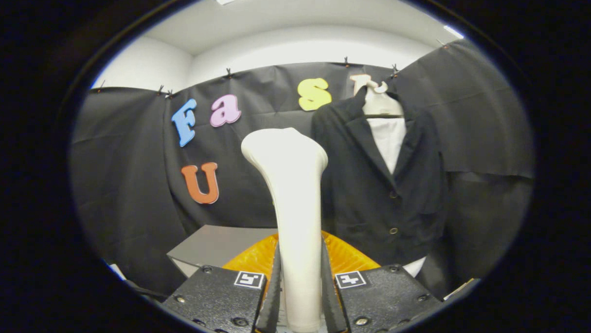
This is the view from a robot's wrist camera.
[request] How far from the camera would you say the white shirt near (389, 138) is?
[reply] 0.370 m
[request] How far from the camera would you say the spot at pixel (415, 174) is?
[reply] 0.342 m
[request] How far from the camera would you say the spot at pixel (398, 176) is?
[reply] 0.347 m
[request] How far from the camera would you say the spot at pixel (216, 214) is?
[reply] 0.918 m
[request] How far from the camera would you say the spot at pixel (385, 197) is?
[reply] 0.361 m
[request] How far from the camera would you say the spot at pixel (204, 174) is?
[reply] 0.890 m
